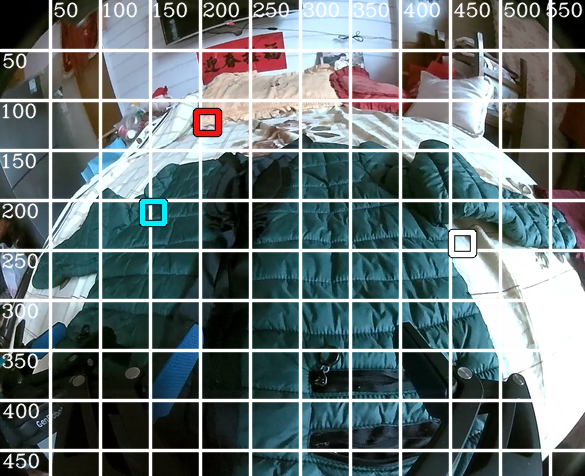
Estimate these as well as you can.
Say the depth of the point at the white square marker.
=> 22.1 centimetres
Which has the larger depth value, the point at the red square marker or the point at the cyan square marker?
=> The point at the red square marker
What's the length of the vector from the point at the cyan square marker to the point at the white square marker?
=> 42.5 centimetres
